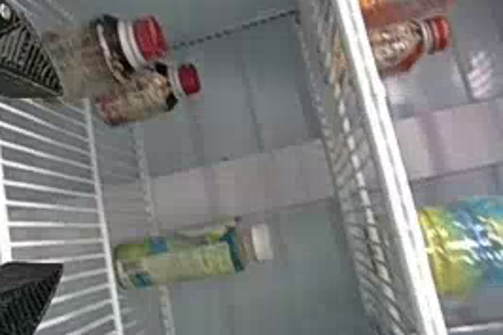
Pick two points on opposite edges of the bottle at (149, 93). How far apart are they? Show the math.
Real span ≈ 13.1 cm
Endpoints: (101, 118), (196, 70)
Span in pixels = sqrt((196 - 101)^2 + (118 - 70)^2) = 106 px
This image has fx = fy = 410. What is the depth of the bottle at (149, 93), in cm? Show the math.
Depth = focal length * real span / span in pixels = 410 * 13.1 / 106 = 50.7 cm
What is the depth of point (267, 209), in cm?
59.2
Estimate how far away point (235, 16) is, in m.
0.582
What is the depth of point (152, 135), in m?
0.665
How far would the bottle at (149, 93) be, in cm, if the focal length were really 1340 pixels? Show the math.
Depth = focal length * real span / span in pixels = 1340 * 13.1 / 106 = 165.6 cm
